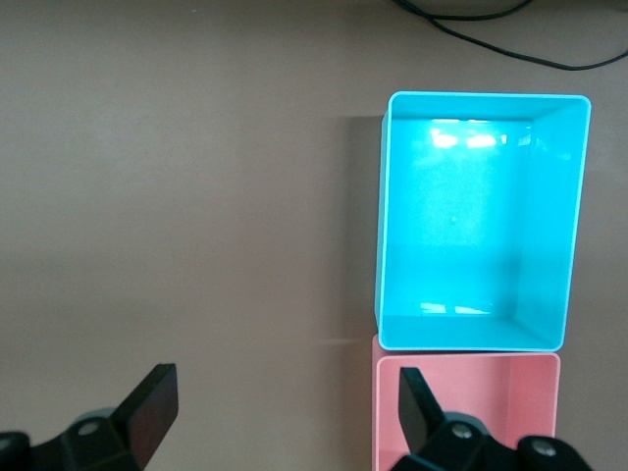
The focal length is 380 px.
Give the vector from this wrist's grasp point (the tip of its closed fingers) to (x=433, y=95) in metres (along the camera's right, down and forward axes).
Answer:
(0.149, -0.227, 0.284)

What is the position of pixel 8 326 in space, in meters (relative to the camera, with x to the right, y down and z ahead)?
(-0.478, 0.139, 0.584)

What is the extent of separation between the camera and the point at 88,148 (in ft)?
1.79

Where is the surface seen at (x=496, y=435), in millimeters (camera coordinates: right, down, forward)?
(290, 320, 607)

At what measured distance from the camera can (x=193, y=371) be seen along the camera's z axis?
1.951 ft

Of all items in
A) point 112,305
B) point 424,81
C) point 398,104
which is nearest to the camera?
point 398,104

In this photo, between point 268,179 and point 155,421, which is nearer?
point 155,421

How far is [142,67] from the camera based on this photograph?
531mm

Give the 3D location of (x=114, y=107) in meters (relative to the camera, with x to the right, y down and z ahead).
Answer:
(-0.289, -0.186, 0.539)

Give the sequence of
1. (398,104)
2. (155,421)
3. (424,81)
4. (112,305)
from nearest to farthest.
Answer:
(155,421) < (398,104) < (424,81) < (112,305)

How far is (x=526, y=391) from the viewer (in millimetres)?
555

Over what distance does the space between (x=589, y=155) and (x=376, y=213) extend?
322mm

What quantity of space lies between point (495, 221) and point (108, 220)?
57.6cm

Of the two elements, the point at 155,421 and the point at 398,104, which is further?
the point at 398,104

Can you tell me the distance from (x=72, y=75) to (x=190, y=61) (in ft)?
0.56

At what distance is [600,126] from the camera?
543 millimetres

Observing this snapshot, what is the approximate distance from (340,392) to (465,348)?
0.724 feet

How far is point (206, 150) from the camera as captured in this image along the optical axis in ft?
1.80

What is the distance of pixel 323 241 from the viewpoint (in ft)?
1.86

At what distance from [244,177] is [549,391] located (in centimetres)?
51.4

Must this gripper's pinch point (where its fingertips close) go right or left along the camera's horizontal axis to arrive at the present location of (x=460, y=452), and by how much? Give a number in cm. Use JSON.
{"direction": "right", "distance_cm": 4.8}

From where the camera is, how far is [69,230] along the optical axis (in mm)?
564

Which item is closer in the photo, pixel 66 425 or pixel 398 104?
pixel 398 104

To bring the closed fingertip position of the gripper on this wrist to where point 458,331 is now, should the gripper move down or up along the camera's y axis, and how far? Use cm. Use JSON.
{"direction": "down", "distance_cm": 7.2}

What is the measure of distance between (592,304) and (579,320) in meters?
0.03

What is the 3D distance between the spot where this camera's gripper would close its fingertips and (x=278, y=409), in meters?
0.49

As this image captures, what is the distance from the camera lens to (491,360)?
1.932 ft
